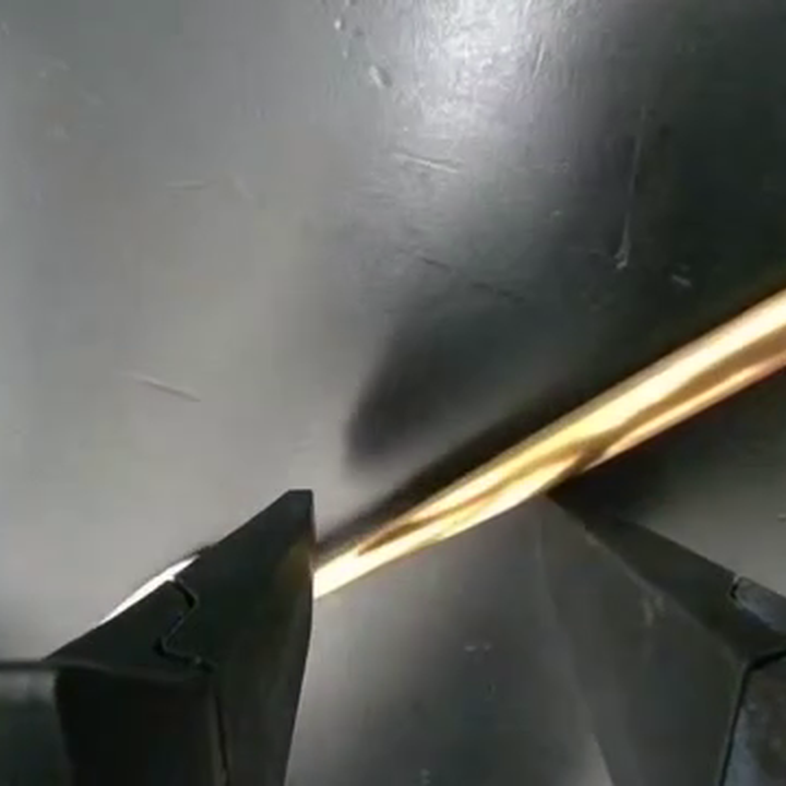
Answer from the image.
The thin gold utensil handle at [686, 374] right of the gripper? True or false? true
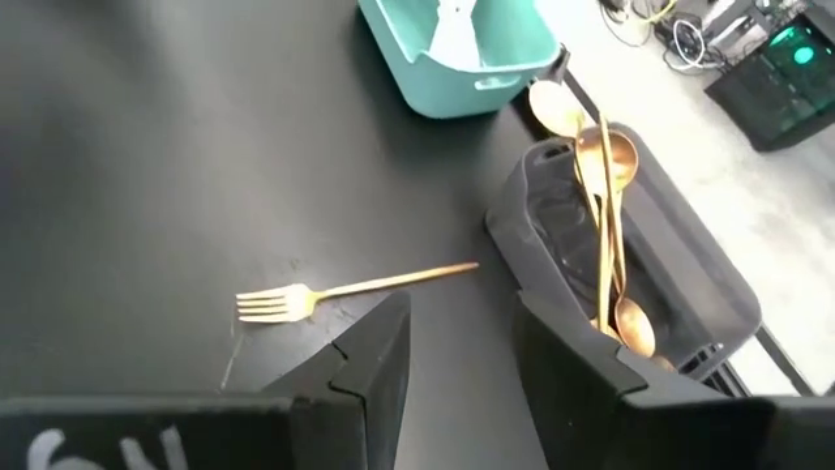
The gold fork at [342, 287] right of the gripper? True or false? false
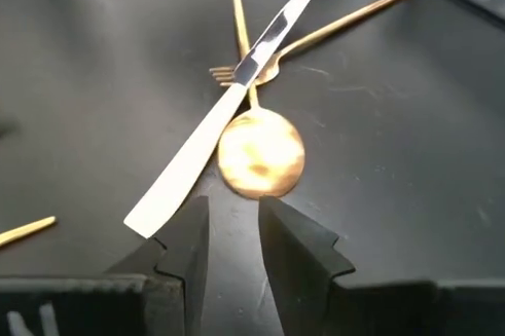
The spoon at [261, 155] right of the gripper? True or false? true
